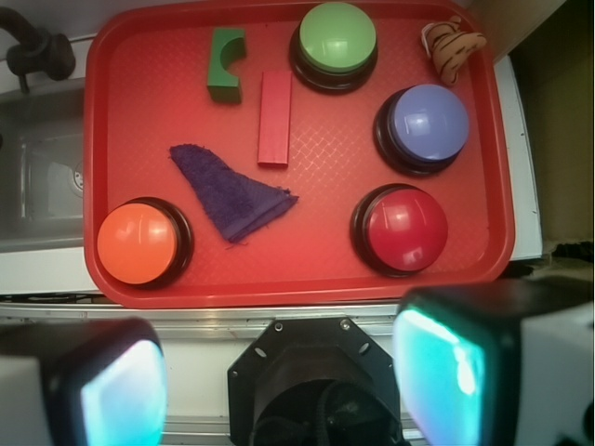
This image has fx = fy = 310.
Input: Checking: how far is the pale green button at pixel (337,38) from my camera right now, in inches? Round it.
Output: About 11 inches from the camera.
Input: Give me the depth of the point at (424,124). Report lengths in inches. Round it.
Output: Somewhere near 10 inches.
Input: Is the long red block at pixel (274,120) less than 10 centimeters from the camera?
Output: No
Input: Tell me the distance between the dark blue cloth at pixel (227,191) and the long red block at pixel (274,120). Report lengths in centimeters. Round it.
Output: Just about 8 centimeters.
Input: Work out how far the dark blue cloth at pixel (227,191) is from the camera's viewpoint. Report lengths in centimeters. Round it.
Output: Approximately 28 centimeters.
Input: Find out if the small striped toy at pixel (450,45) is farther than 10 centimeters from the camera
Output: Yes
